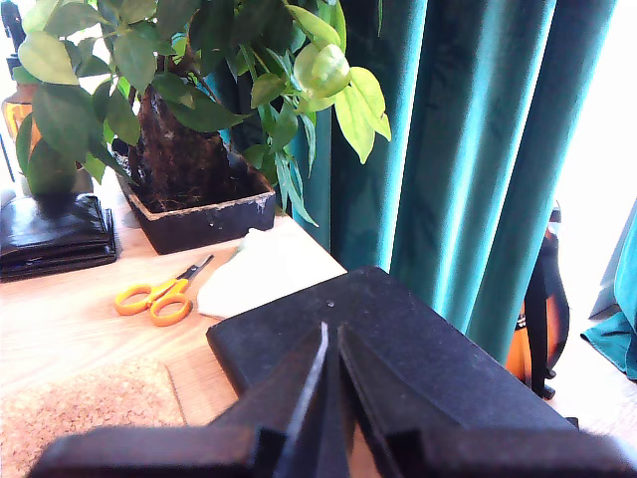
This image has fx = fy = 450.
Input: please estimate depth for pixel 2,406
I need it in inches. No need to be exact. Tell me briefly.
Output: In this image, the depth of pixel 2,406 is roughly 10 inches.
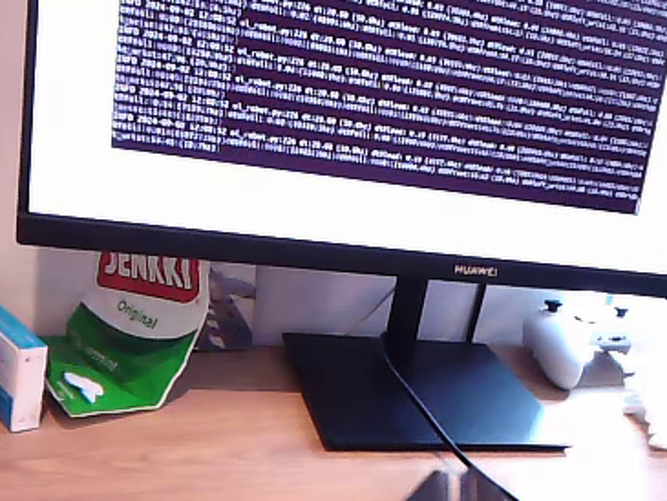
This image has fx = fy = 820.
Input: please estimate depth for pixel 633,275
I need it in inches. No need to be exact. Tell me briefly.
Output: In this image, the depth of pixel 633,275 is roughly 23 inches.
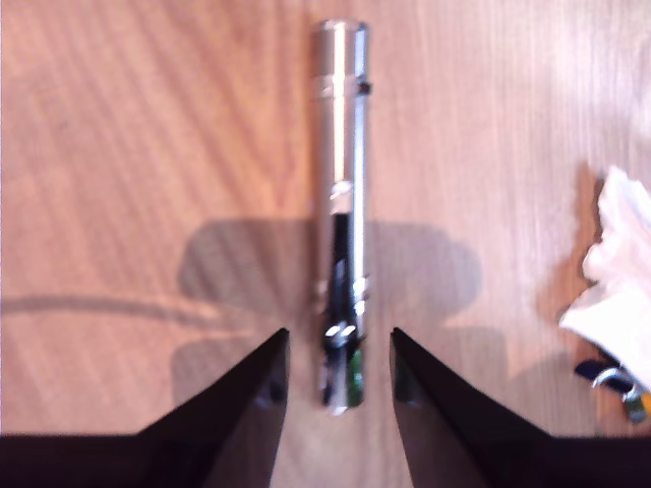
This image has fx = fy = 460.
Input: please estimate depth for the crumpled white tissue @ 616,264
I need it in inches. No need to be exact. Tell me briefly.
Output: In this image, the depth of the crumpled white tissue @ 616,264 is roughly 7 inches.
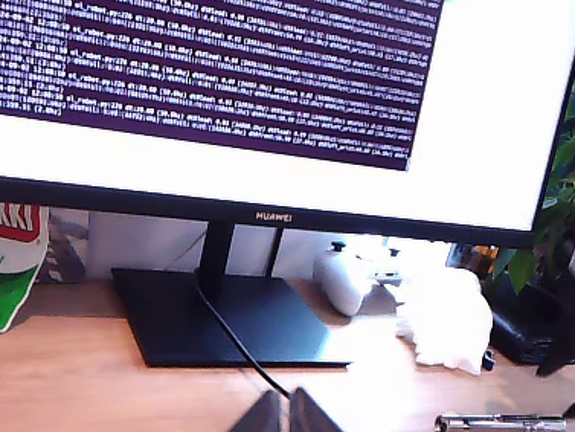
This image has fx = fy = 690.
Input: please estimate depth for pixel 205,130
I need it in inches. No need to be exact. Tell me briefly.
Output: In this image, the depth of pixel 205,130 is roughly 21 inches.
